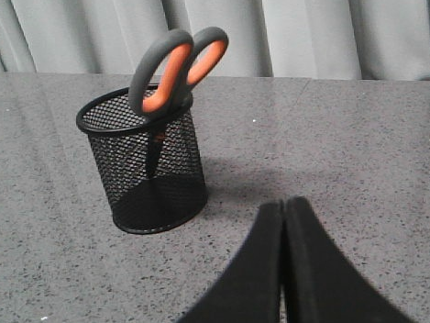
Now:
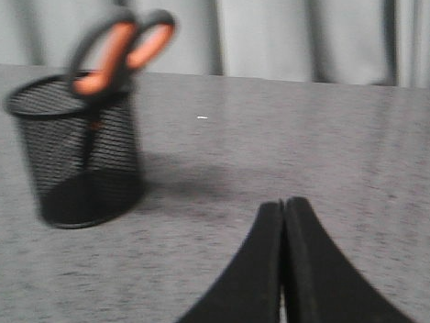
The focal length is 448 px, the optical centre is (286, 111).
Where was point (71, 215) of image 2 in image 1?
[143, 221]
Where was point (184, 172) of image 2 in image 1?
[243, 176]
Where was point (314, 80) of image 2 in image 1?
[361, 77]
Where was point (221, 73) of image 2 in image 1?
[269, 74]
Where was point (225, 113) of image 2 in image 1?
[276, 115]
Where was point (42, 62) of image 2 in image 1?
[100, 70]
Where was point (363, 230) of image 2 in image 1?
[423, 235]
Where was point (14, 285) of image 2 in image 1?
[97, 290]
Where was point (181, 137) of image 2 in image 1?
[236, 141]
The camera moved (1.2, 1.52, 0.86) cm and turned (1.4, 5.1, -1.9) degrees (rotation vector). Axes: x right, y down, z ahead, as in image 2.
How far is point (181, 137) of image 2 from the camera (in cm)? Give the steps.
In image 1: (236, 141)
Lens distortion: small
With the camera's turn undone = (236, 141) rotated by (-1.4, -5.1, 1.9) degrees = (194, 150)
Shift in x = 194 - 181 = 13 px
Pixels from centre = 194 - 286 = -92 px
Depth = (focal length * move right - pixels from centre * move ahead) / shift = (448 * 1.2 - (-92) * 0.86) / 13 = (537.6 - (-79.12)) / 13 = 616.72 / 13 = 47.4 cm
